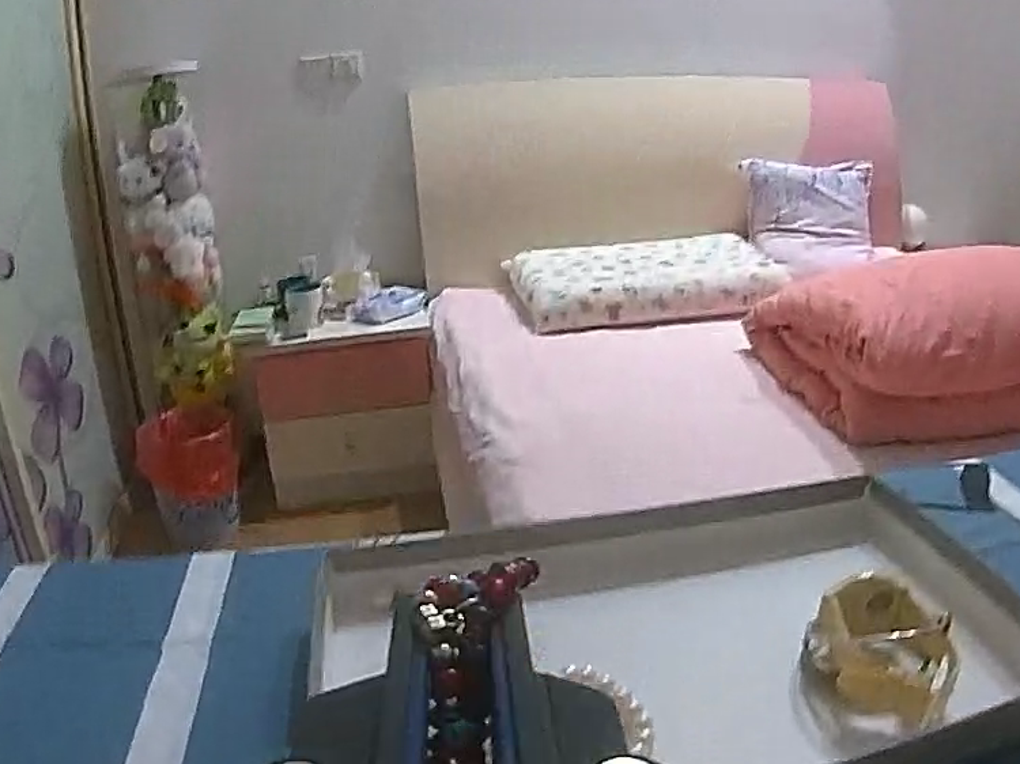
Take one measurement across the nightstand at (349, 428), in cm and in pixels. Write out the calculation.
Actual span ≈ 46.2 cm
Edges: (335, 323), (359, 499)
Span in pixels = √((359 − 335)² + (499 − 323)²) = 178 px
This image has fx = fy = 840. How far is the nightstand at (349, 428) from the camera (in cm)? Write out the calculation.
Depth = focal length × actual span / span in pixels = 840 × 46.2 / 178 = 218.0 cm
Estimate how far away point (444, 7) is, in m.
2.08
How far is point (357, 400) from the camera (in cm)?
205.7
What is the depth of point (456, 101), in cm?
212.2
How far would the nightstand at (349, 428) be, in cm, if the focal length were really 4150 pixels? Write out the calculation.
Depth = focal length × actual span / span in pixels = 4150 × 46.2 / 178 = 1077.1 cm
